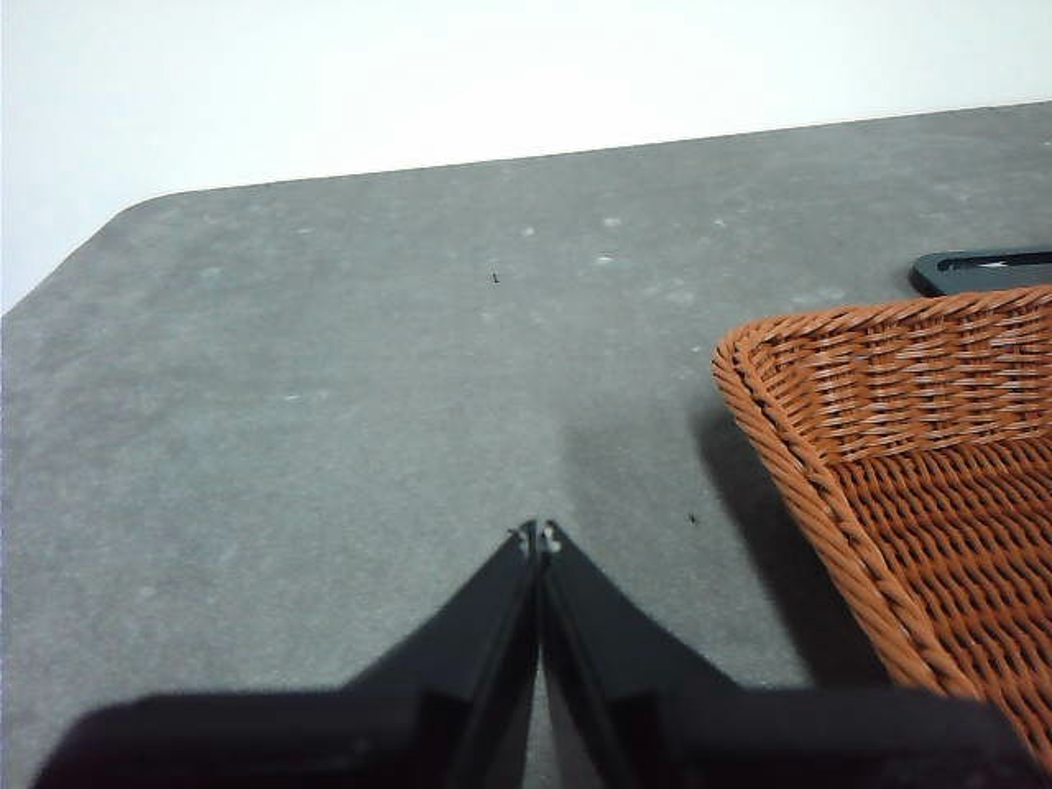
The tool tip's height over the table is 11.9 cm.
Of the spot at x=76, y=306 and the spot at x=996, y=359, the spot at x=76, y=306 is lower.
